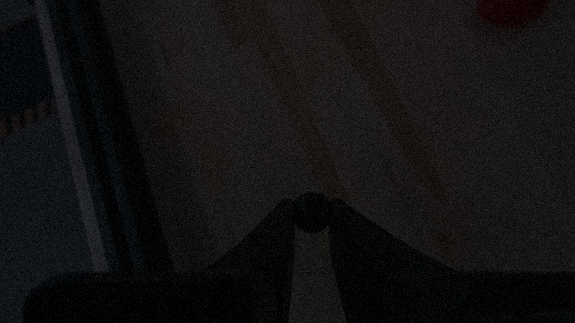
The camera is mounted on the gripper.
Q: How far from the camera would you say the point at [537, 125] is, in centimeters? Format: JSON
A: {"estimate_cm": 13}
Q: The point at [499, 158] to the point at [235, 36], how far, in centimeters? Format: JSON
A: {"estimate_cm": 15}
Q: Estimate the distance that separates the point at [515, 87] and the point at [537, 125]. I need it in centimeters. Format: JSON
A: {"estimate_cm": 2}
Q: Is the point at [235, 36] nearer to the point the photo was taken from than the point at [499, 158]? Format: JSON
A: {"estimate": false}
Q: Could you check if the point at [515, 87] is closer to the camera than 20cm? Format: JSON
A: {"estimate": true}
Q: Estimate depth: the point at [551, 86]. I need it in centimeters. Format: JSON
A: {"estimate_cm": 13}
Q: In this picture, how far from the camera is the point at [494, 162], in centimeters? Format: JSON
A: {"estimate_cm": 13}
